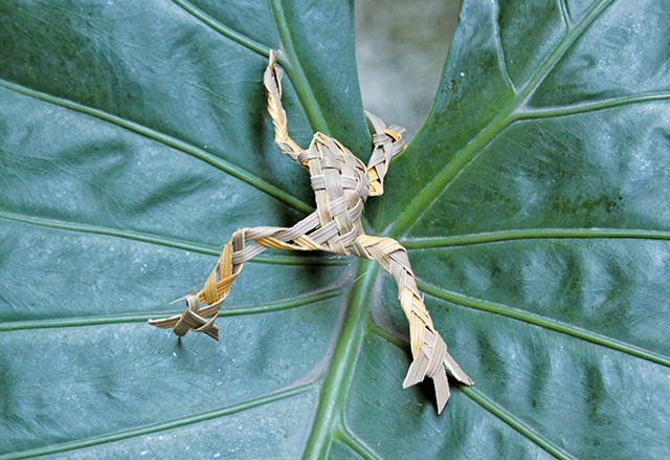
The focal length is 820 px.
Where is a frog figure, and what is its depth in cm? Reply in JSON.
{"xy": [328, 236], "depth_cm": 34.1}
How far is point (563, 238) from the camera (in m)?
0.378
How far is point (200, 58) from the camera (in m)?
0.381
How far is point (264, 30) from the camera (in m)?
0.384
